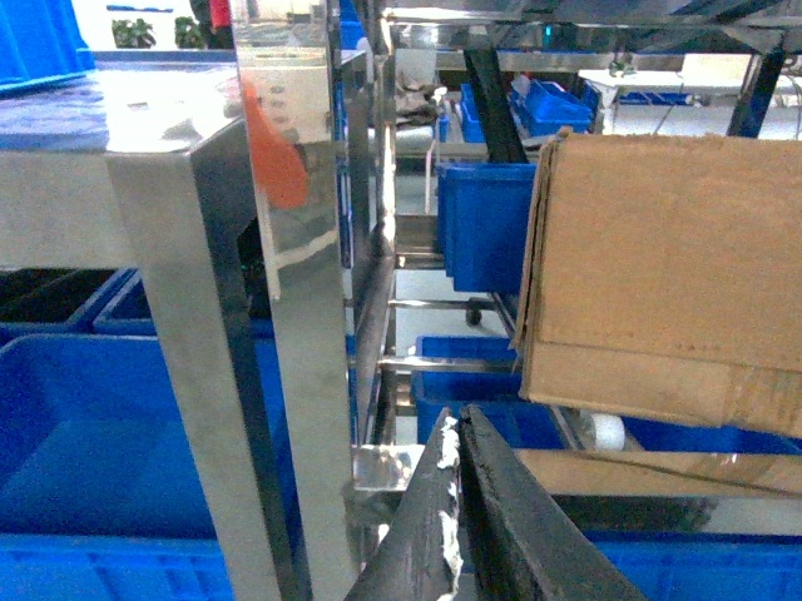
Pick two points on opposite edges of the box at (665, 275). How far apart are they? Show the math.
Actual size ≈ 19.9 cm
Endpoints: (655, 418), (675, 137)
Size in the image = sqrt((675 - 655)^2 + (418 - 137)^2) = 282 px
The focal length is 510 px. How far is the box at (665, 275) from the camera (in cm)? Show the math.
Distance = focal length * actual size / size in the image = 510 * 19.9 / 282 = 36.0 cm
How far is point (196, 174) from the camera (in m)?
0.23
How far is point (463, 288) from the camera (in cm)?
74.1
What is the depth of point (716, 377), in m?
0.36
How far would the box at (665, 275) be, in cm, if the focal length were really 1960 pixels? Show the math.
Distance = focal length * actual size / size in the image = 1960 * 19.9 / 282 = 138.3 cm
